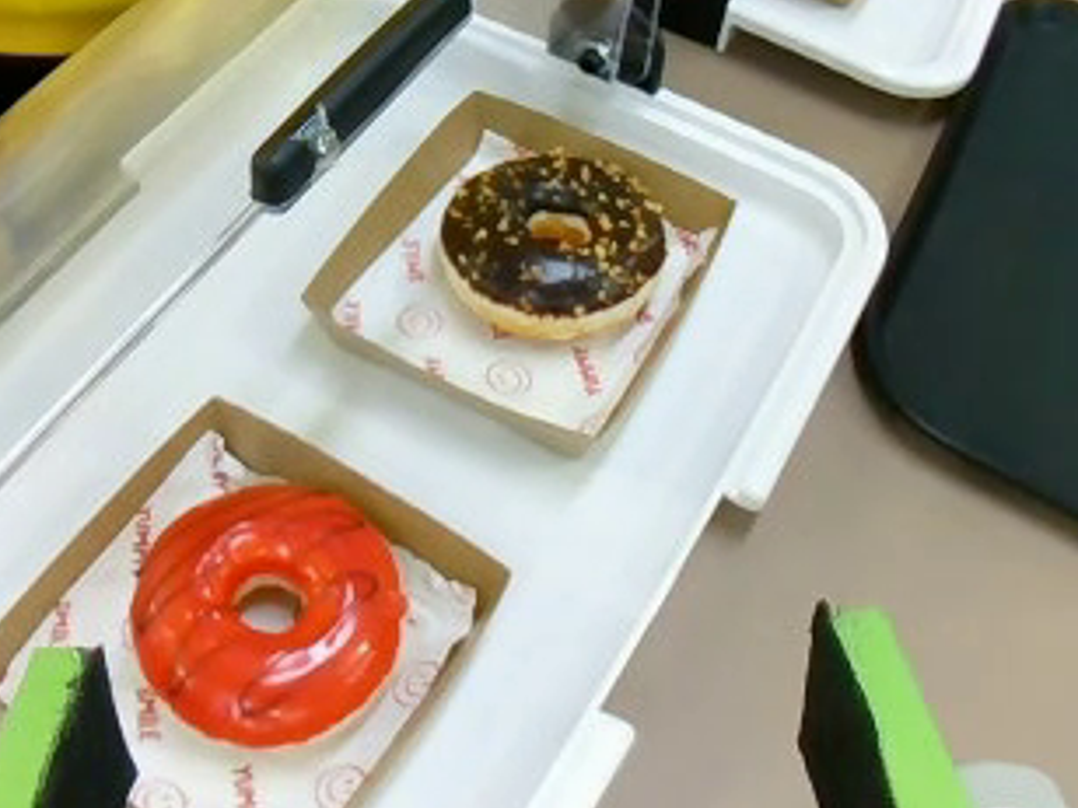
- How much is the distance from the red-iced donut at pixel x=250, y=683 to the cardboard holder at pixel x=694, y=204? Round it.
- 0.29 metres
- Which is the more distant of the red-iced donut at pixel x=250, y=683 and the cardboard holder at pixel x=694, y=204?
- the cardboard holder
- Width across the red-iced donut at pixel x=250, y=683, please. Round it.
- 0.09 metres
